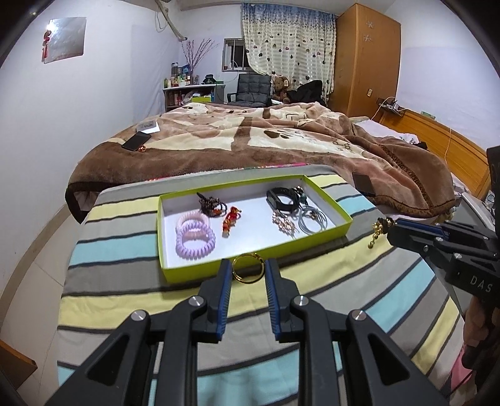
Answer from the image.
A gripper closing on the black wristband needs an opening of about 2.2 inches.
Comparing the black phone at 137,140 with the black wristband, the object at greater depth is the black phone.
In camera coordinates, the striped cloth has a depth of 7.8 inches.
